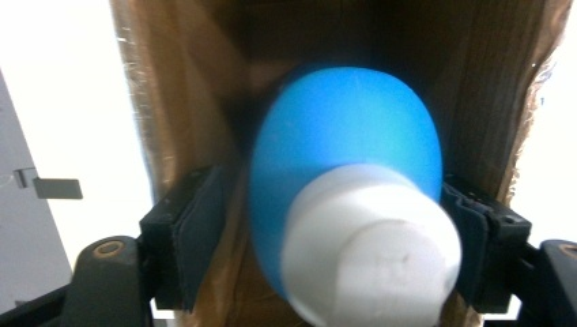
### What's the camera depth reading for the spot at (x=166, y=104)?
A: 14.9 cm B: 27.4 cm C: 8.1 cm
C: 8.1 cm

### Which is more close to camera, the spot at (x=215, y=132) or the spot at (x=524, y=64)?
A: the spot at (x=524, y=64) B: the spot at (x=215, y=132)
A: the spot at (x=524, y=64)

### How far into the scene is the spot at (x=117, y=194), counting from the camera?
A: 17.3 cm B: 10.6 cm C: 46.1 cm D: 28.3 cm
D: 28.3 cm

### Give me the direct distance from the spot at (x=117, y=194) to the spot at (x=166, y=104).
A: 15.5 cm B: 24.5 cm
B: 24.5 cm

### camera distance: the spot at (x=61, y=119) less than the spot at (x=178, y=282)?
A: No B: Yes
A: No

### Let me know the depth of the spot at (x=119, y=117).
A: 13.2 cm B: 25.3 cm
B: 25.3 cm

